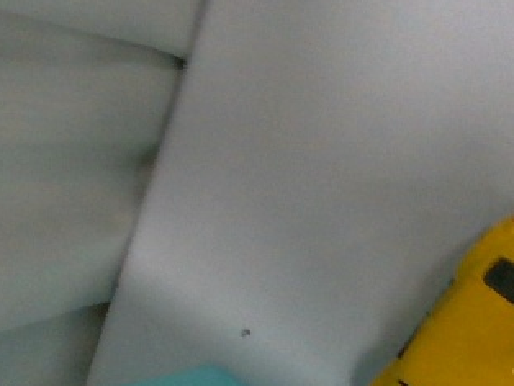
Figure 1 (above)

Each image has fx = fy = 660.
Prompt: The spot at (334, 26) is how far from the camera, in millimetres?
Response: 272 millimeters.

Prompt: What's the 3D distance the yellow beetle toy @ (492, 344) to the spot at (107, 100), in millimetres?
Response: 175 millimeters.

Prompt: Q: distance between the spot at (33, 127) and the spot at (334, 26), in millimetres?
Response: 125 millimeters.

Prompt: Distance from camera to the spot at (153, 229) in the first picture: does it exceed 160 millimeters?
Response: Yes.

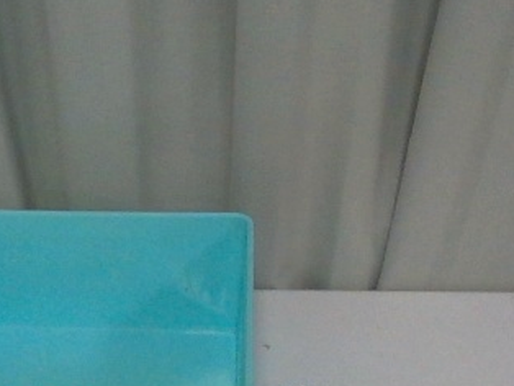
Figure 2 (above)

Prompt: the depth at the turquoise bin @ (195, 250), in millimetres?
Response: 470 millimeters.

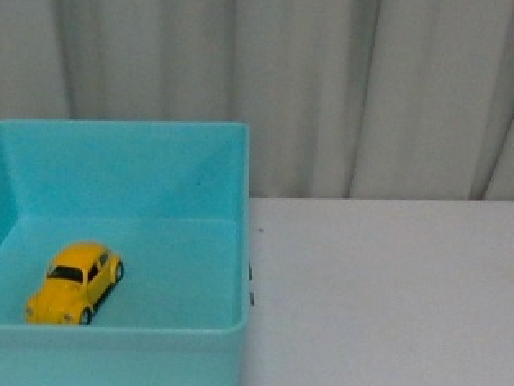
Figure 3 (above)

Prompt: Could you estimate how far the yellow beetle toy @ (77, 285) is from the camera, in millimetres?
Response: 480 millimeters.

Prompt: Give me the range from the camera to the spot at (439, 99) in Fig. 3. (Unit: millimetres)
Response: 641 millimeters.

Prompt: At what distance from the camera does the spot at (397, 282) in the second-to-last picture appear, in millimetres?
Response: 565 millimeters.

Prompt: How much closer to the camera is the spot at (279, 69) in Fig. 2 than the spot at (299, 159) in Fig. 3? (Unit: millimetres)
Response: 197 millimeters.

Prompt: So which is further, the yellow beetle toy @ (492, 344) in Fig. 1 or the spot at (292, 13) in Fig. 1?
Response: The spot at (292, 13) in Fig. 1.

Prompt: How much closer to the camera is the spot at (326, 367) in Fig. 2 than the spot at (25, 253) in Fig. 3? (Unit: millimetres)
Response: 113 millimeters.

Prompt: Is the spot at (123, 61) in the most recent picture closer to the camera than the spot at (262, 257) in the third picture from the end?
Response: No.

